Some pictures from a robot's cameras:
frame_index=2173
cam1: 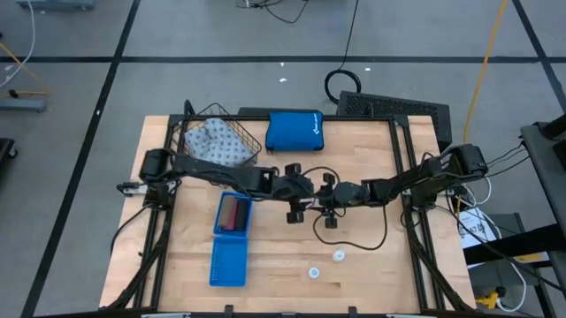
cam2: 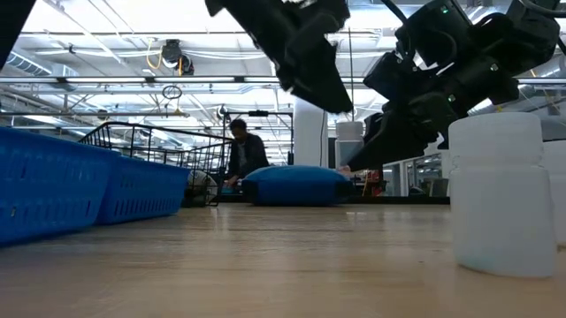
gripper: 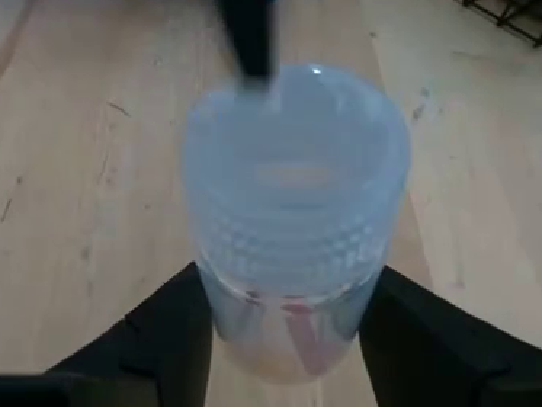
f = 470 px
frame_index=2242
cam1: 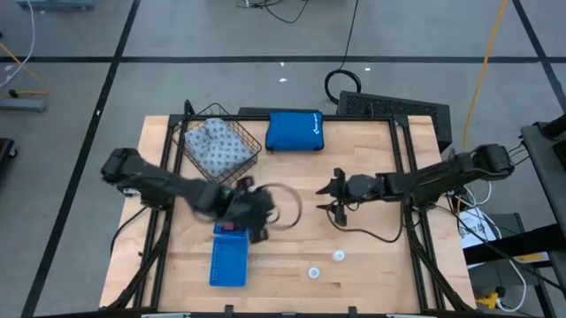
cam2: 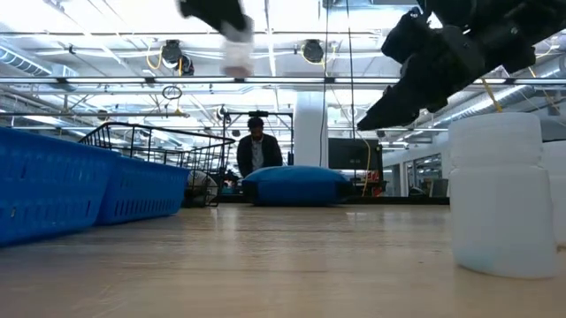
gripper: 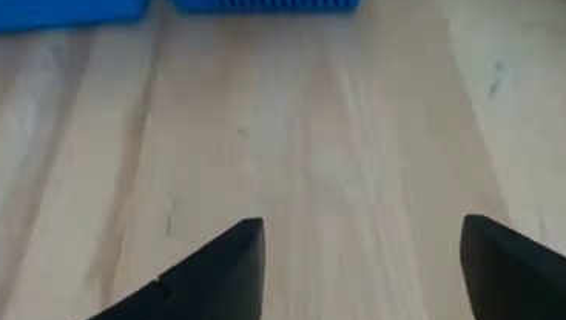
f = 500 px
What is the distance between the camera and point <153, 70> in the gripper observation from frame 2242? Estimated at 31.9 cm.
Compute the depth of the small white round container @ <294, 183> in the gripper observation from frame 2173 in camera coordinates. Around 6.8 cm.
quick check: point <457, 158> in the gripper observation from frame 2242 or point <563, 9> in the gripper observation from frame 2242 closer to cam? Going with point <457, 158> in the gripper observation from frame 2242.
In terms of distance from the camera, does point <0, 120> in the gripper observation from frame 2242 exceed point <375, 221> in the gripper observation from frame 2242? Yes.
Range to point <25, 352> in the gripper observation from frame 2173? 14.2 cm from the camera.
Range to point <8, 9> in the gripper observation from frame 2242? The depth is 33.3 cm.
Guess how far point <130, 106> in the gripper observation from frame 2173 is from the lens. 20.9 cm.
